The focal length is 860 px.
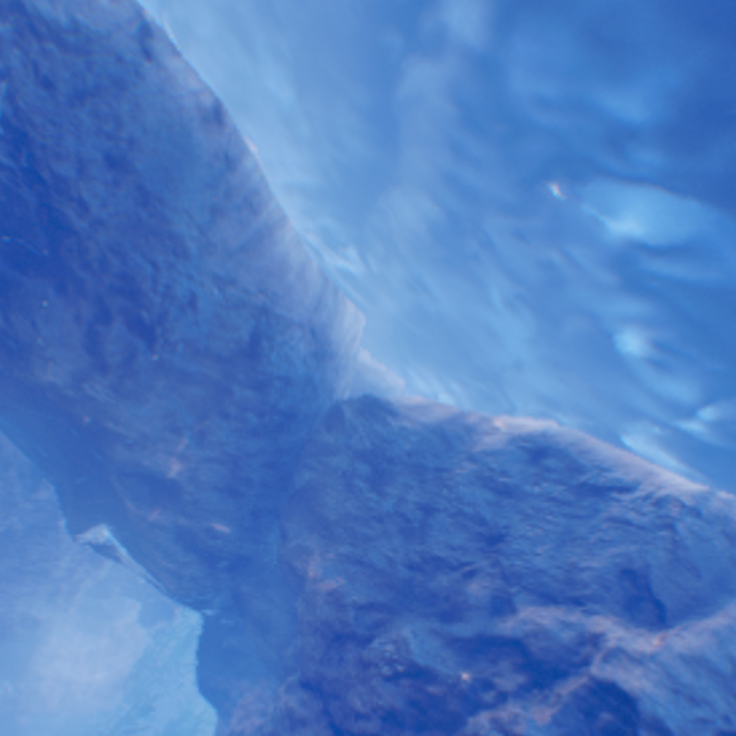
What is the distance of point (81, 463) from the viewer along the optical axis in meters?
9.58

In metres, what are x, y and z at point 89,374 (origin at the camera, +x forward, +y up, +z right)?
(8.41, -0.14, -2.69)

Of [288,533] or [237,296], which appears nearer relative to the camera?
[237,296]

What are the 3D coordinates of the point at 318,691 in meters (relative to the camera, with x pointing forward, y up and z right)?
(8.63, -3.46, -0.53)

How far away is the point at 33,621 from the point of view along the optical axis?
12.7 m

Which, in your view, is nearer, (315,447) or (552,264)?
(315,447)

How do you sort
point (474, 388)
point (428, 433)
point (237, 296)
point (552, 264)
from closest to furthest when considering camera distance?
point (237, 296) → point (428, 433) → point (552, 264) → point (474, 388)

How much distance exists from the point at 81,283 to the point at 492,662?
5265 mm

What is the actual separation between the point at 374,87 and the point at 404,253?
156 inches

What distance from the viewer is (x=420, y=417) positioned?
377 inches

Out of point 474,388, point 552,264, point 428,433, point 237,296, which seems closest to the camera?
point 237,296

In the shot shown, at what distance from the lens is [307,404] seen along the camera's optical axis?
9.77 metres

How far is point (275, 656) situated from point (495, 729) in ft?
12.8

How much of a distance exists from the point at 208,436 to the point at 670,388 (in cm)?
795

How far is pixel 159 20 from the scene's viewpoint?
790 inches

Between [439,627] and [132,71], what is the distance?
5663 mm

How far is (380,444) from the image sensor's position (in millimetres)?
9270

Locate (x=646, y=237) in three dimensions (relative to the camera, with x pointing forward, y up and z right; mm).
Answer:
(12027, 1551, 3636)

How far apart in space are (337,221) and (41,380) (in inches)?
477

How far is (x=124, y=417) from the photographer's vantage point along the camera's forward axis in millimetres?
8707

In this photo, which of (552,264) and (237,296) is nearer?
(237,296)

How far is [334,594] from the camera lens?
28.2 ft

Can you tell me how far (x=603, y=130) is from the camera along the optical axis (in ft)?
37.4
